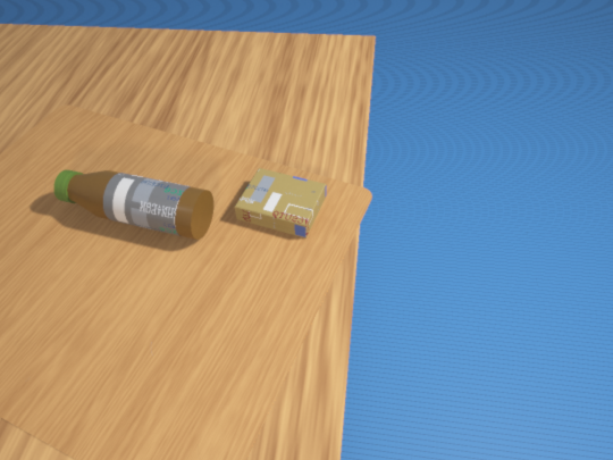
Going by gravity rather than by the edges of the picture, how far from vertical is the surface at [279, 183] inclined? ~90°.
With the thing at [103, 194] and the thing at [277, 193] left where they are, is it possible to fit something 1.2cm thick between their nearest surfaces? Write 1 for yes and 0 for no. 1
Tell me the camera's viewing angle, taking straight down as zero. ~40°.
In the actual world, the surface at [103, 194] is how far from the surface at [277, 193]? ~15.2cm.
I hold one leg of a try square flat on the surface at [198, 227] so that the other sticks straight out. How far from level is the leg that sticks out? ~0°.
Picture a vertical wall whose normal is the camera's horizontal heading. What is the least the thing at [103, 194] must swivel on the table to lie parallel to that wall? ~17°.
